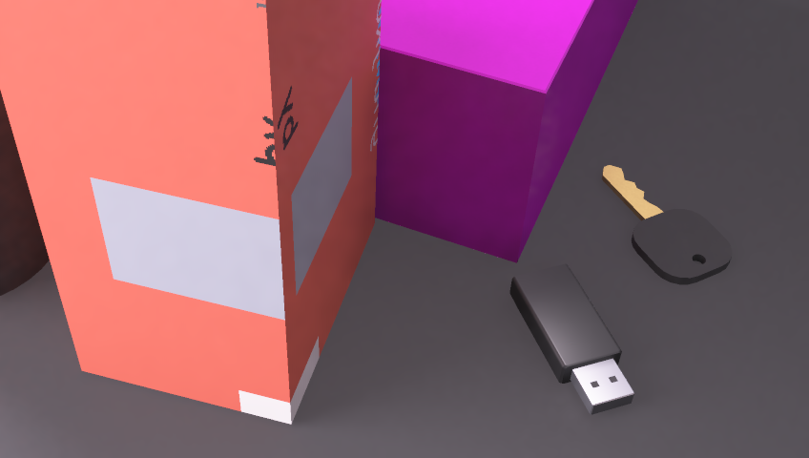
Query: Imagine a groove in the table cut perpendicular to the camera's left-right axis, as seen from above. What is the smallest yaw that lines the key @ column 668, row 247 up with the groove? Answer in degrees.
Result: about 31°
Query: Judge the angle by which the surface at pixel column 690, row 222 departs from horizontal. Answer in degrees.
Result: about 0°
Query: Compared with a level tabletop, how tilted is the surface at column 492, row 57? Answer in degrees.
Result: about 0°
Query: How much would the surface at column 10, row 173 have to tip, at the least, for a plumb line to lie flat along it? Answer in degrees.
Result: about 8°
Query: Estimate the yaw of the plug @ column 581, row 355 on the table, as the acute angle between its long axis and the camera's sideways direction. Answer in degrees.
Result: about 70°
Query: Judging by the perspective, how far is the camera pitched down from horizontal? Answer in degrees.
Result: about 45°
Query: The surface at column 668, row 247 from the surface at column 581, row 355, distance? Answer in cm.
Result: about 5 cm
